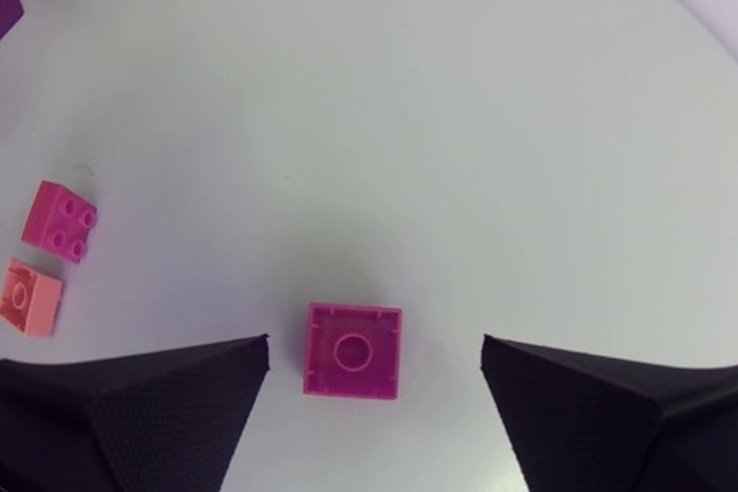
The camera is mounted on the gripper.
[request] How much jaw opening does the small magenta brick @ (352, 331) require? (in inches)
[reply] about 1.2 in
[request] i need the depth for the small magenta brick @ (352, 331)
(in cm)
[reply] about 12.8 cm
